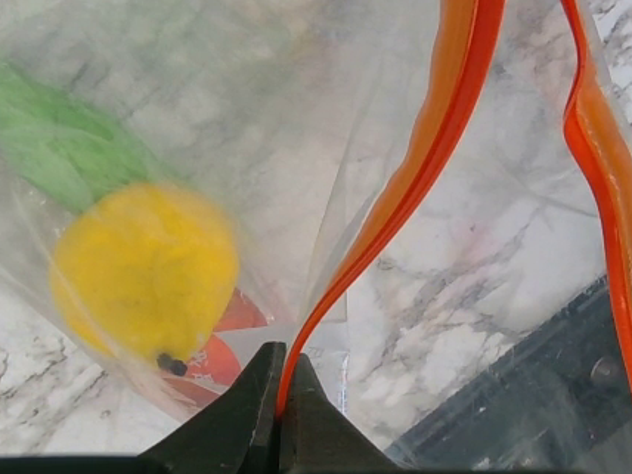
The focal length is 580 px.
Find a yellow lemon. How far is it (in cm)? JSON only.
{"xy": [146, 265], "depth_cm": 28.9}
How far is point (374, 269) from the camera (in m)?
0.363
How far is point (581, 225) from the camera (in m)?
0.424
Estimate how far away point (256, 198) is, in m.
0.318
